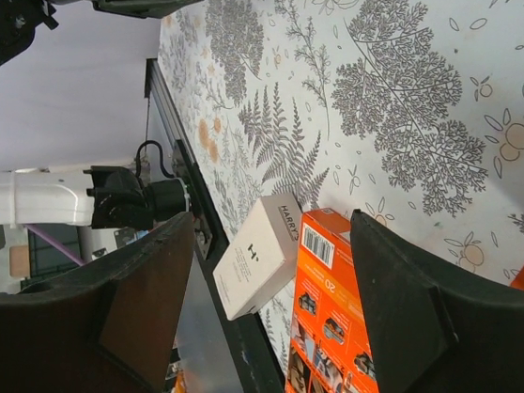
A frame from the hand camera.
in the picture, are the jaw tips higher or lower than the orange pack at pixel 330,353 higher
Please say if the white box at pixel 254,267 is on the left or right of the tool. left
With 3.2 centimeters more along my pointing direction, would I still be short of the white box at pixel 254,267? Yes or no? yes
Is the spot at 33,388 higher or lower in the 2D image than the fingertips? lower
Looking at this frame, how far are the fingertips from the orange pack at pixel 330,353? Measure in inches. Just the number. 5.9
